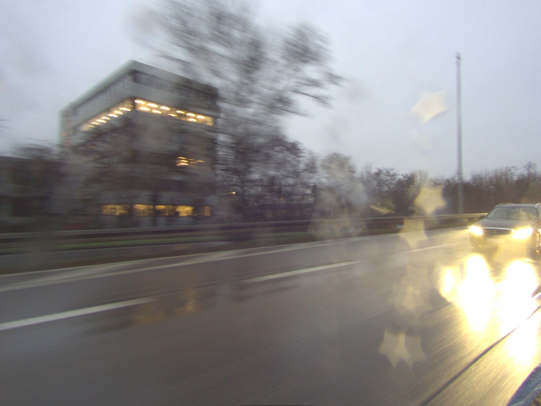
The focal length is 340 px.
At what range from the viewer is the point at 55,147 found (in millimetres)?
26834

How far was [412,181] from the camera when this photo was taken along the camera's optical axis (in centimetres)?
6353

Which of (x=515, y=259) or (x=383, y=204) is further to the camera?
(x=383, y=204)

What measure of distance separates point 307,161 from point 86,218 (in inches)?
968

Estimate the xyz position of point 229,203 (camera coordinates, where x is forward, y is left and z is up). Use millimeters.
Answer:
(16569, 2003, -47)

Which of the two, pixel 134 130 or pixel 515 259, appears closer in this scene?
pixel 515 259

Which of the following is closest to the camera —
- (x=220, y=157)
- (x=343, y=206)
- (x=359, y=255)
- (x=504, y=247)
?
(x=359, y=255)

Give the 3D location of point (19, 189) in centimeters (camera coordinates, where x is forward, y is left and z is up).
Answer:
(2324, 1701, 85)

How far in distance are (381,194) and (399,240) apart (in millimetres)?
43218

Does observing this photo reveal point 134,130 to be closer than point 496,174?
Yes

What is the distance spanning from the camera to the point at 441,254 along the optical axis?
9.37m

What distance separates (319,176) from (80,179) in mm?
29377

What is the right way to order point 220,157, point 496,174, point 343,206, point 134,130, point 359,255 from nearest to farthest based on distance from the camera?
1. point 359,255
2. point 134,130
3. point 220,157
4. point 496,174
5. point 343,206

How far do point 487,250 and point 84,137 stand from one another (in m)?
32.7

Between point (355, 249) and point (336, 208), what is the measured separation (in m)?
43.5

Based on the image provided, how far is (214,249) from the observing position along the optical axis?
33.8 feet

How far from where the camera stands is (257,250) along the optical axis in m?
10.1

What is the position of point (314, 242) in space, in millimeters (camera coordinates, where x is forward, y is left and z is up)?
(12133, -1623, -1371)

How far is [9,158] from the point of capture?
76.0 ft

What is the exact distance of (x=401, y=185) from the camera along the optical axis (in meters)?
56.2

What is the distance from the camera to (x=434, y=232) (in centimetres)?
1573

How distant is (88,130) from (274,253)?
26653 millimetres

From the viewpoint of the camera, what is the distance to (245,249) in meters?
10.3
